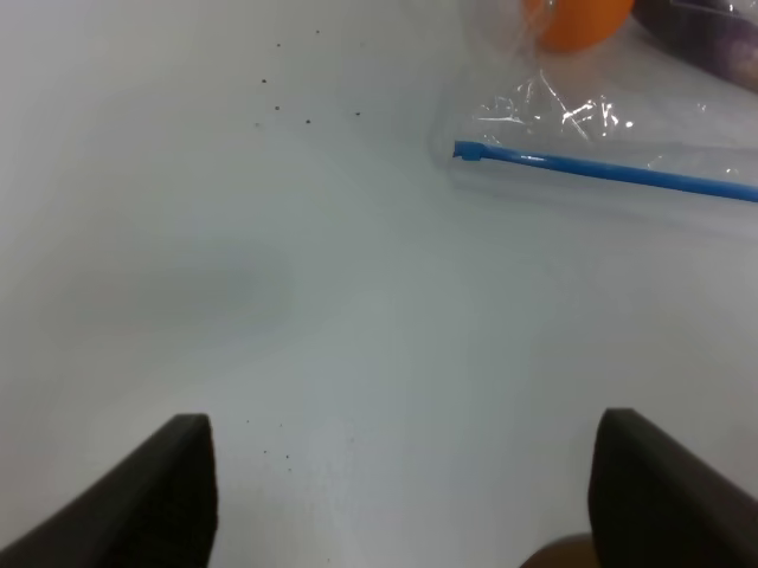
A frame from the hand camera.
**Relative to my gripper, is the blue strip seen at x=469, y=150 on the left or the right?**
right

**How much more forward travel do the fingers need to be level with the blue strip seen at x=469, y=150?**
about 37 cm

